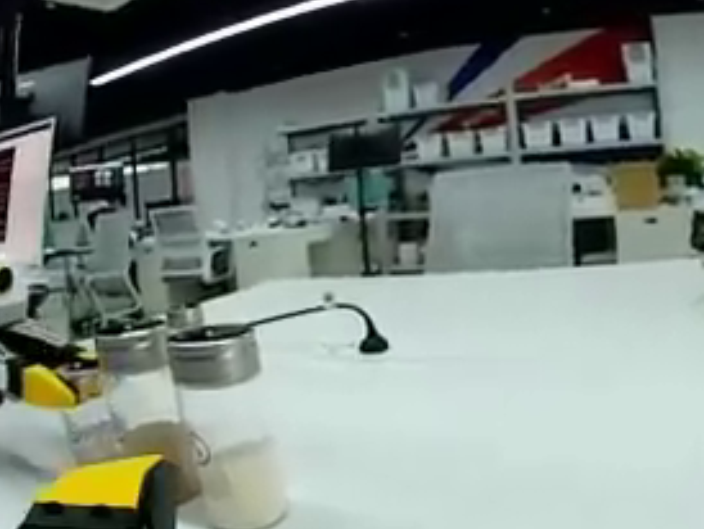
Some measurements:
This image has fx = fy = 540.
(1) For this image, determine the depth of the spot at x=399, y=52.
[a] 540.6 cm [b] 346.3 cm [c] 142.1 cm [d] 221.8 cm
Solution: a
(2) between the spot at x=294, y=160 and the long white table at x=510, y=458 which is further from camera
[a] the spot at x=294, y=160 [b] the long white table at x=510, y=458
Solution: a
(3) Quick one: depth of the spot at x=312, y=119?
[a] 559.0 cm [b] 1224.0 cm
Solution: a
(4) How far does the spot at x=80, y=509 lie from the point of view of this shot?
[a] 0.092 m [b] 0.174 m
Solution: a
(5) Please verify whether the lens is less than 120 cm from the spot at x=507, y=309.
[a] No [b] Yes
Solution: b
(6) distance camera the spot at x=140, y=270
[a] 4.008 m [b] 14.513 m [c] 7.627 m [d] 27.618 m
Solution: a
